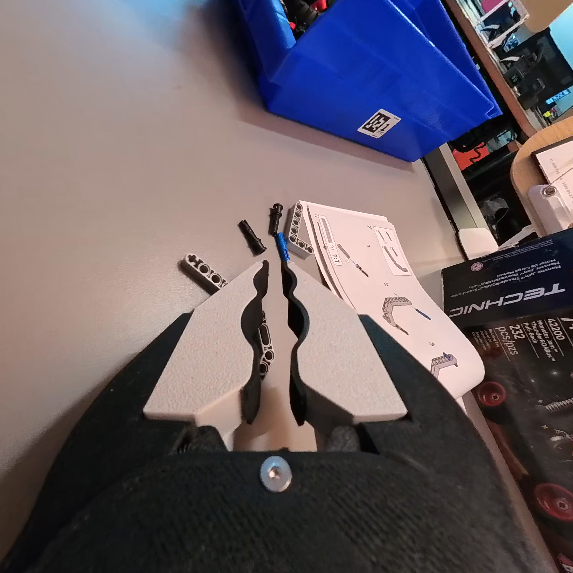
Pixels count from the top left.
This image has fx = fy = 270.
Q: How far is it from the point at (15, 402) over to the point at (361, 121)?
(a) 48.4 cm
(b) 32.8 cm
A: (b) 32.8 cm
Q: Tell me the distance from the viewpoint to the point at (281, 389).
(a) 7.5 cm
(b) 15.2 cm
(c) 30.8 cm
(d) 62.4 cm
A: (b) 15.2 cm
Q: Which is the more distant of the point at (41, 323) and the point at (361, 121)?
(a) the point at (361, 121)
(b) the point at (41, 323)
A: (a) the point at (361, 121)
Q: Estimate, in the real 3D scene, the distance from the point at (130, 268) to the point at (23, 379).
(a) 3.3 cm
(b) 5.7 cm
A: (b) 5.7 cm
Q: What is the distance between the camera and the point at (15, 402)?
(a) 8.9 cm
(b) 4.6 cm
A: (a) 8.9 cm
